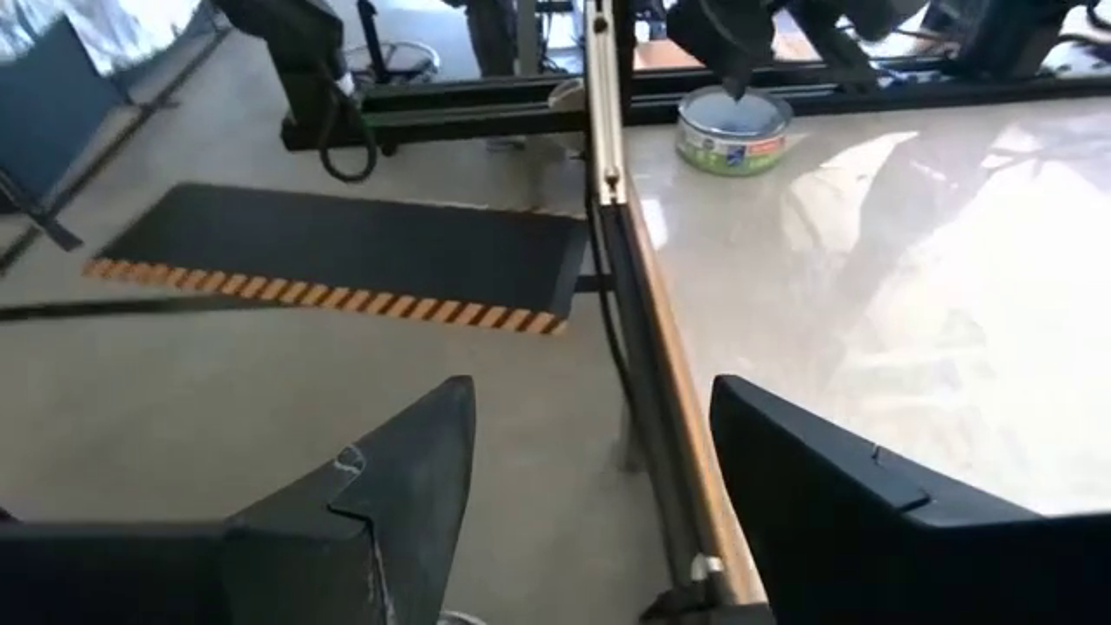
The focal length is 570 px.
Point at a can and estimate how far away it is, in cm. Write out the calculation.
Location: (731, 138)
Endpoints: (679, 127), (784, 137)
Size in the image = √((784 − 679)² + (137 − 127)²) = 105 px
Actual size ≈ 8.0 cm
Depth = focal length × actual size ÷ size in the image = 570 × 8.0 ÷ 105 = 43.4 cm
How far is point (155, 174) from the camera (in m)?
2.01
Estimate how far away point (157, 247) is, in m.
1.68
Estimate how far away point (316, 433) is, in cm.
123.2
